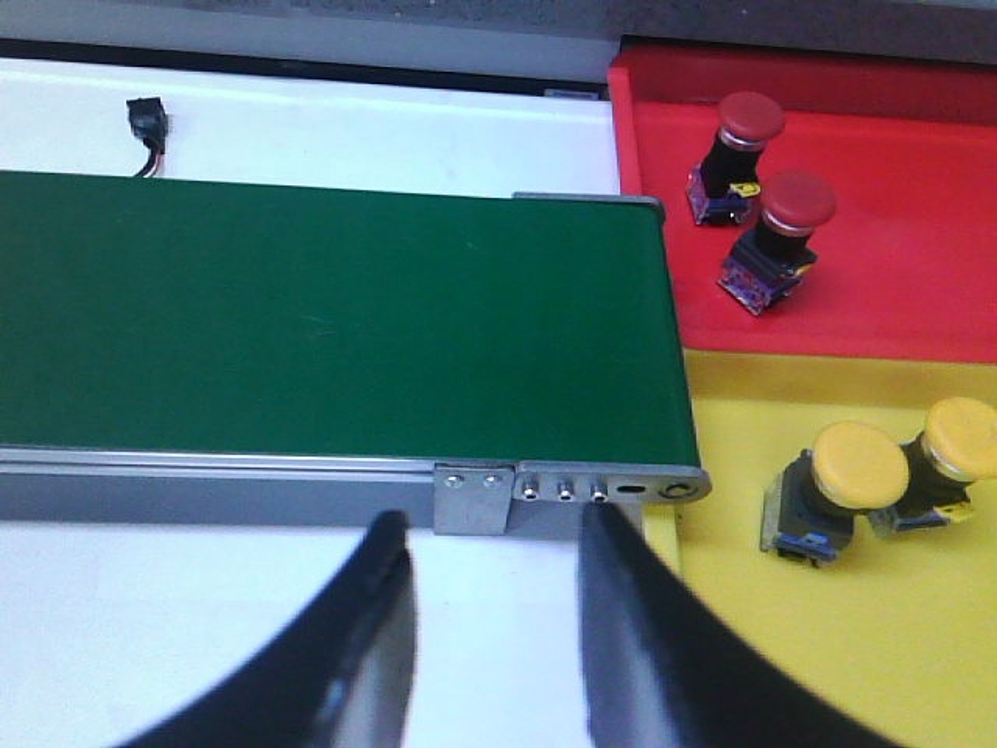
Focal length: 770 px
Operator: Quick check: width of the yellow button at (x=860, y=466) in millimeters?
Robot: I'd put it at 36 mm.
Operator: For a two-finger grasp, how wide is the red-capped button at (x=750, y=116) in millimeters?
Robot: 35 mm wide.
Operator: Which is closer: the red tray at (x=898, y=133), the yellow button at (x=860, y=466)?
Robot: The yellow button, it seems.
Operator: The red-capped button at (x=750, y=116) — depth in millimeters?
Robot: 433 mm, roughly.
